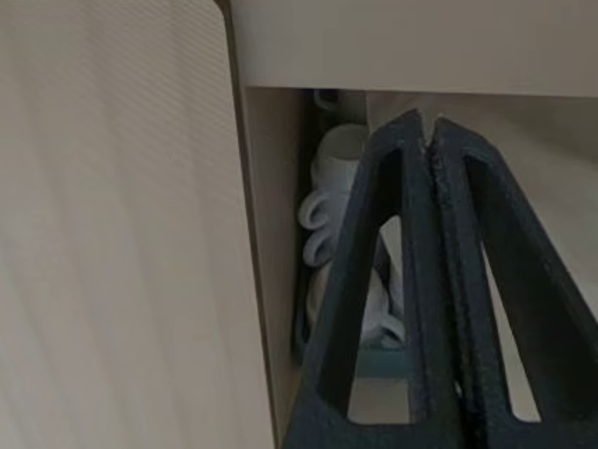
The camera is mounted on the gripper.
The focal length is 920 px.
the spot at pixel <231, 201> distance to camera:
54.2 cm
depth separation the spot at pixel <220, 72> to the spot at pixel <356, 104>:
31.8 cm
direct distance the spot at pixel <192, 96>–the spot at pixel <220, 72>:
2.3 cm
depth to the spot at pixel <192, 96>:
49.0 cm
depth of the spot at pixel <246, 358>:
65.1 cm
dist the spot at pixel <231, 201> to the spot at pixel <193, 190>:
2.3 cm
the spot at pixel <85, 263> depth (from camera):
59.7 cm
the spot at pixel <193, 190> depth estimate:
54.0 cm
